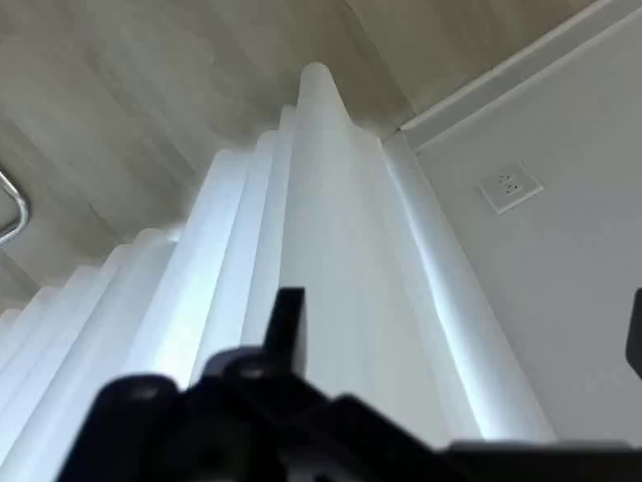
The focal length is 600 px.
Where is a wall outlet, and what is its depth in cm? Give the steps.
Location: (511, 186)
Opposite edges: (487, 201), (528, 174)
Size in pixels = √((528 - 487)² + (201 - 174)²) = 49 px
True size ≈ 6.7 cm
Depth = focal length · true size / size in pixels = 600 · 6.7 / 49 = 82.0 cm
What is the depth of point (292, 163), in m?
0.72
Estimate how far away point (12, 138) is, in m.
1.19
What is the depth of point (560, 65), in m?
1.06
